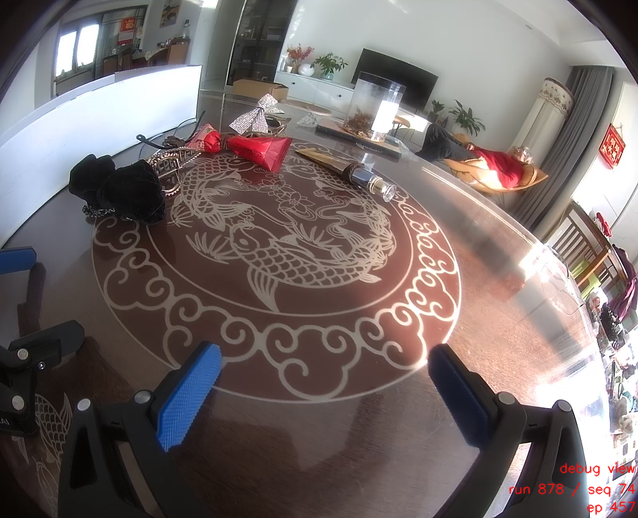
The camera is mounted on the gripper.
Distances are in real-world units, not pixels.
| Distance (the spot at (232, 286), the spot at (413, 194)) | 266 millimeters. |
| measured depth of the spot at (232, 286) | 143 millimeters. |
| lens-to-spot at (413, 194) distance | 304 millimeters. |
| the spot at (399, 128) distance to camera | 2176 millimeters. |
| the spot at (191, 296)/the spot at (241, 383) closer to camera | The spot at (241, 383). |
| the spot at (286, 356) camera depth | 125 millimeters. |
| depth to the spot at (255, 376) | 113 millimeters. |
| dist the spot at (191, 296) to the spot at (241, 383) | 60 millimeters. |
